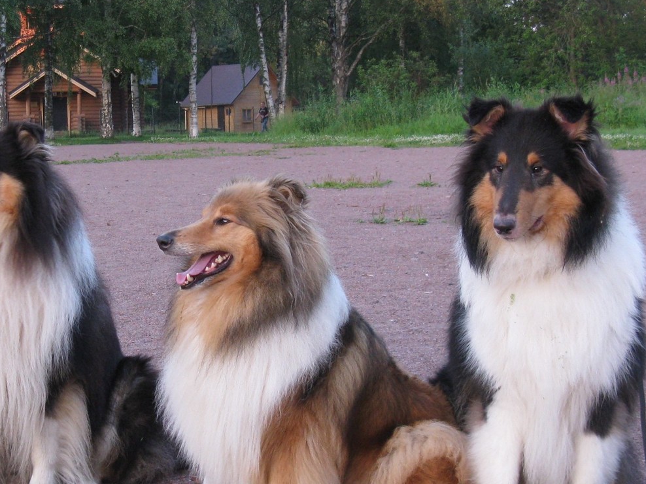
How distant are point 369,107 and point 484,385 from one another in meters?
29.7

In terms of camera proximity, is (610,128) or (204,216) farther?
(610,128)

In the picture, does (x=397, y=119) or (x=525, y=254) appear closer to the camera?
(x=525, y=254)

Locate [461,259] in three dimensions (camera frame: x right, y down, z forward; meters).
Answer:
(0.62, 0.08, 3.85)

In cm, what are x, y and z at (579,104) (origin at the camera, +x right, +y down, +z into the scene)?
(101, -54, 347)

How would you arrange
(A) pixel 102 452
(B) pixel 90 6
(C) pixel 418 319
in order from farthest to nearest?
(B) pixel 90 6
(C) pixel 418 319
(A) pixel 102 452

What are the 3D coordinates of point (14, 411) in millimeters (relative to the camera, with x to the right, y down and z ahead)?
(-1595, 877, 4259)

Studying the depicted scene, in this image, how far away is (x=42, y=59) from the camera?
42543 mm

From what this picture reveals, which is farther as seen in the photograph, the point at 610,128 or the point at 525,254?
the point at 610,128

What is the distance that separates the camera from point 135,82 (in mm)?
46733

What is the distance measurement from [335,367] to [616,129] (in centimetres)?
2528

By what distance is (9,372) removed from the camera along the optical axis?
419 cm

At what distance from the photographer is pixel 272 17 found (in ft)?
154

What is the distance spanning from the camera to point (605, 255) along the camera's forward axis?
3.55 meters

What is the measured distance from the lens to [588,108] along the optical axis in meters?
3.49

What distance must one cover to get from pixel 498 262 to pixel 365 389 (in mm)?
829

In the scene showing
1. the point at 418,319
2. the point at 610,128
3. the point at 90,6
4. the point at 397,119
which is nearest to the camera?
the point at 418,319

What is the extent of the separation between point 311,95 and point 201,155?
74.1 feet

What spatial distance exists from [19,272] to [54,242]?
234mm

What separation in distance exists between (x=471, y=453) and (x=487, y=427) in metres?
0.17

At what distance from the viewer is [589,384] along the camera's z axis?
354 centimetres

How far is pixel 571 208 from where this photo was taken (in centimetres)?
352

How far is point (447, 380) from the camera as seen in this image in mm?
4345
